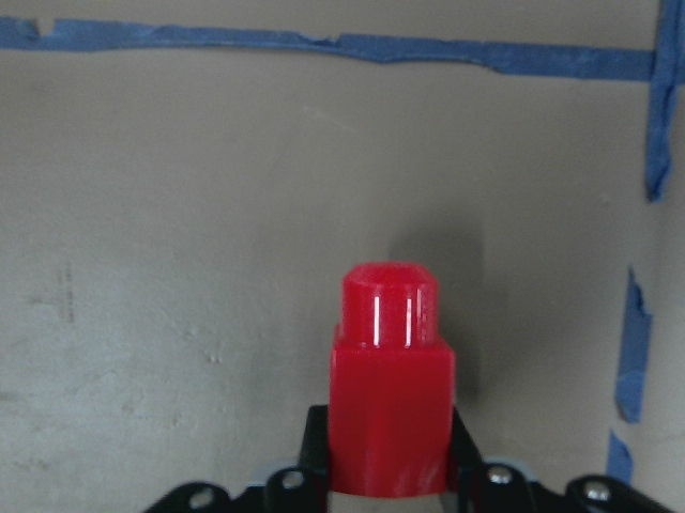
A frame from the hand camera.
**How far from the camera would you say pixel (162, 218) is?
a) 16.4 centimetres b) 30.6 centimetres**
a) 16.4 centimetres

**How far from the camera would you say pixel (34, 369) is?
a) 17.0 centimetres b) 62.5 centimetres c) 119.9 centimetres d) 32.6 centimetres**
a) 17.0 centimetres

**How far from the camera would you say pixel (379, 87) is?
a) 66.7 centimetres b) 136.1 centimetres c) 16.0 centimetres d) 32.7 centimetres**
c) 16.0 centimetres

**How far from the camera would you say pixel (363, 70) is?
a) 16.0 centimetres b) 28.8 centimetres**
a) 16.0 centimetres

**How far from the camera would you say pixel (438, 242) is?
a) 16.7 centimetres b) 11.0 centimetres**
a) 16.7 centimetres

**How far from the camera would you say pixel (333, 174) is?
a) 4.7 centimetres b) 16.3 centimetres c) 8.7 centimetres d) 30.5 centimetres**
b) 16.3 centimetres

